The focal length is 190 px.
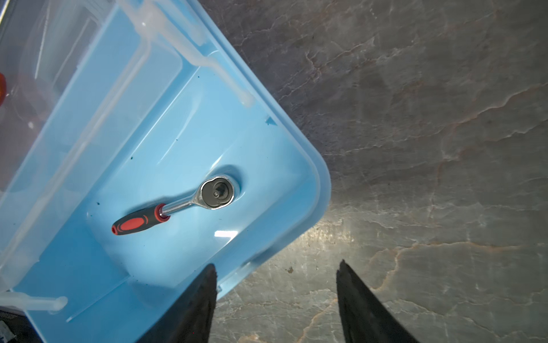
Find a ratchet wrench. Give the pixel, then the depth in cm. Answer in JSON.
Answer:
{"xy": [177, 205], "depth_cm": 18.9}

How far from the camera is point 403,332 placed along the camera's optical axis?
6.1cm

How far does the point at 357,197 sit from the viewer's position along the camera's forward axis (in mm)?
159

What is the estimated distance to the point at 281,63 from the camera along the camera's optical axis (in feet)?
0.52

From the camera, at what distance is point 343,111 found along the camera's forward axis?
0.505 feet

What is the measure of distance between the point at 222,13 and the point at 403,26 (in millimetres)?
143

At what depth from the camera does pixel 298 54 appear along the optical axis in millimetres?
156

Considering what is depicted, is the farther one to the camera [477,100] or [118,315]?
[118,315]

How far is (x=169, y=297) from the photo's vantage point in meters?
0.21

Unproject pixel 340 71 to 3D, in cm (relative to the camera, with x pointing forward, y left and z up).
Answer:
(15.1, -5.2, 7.0)

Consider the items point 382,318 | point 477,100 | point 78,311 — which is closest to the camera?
point 382,318

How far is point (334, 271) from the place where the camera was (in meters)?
0.17

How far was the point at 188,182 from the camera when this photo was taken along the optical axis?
0.614 feet

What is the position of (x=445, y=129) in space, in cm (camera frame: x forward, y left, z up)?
(14.0, -12.5, 2.5)

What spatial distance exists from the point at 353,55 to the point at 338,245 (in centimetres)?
14.5

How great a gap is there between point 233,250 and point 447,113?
0.662ft

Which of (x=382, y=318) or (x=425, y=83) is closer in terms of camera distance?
(x=382, y=318)

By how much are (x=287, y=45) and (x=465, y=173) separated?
0.16 metres
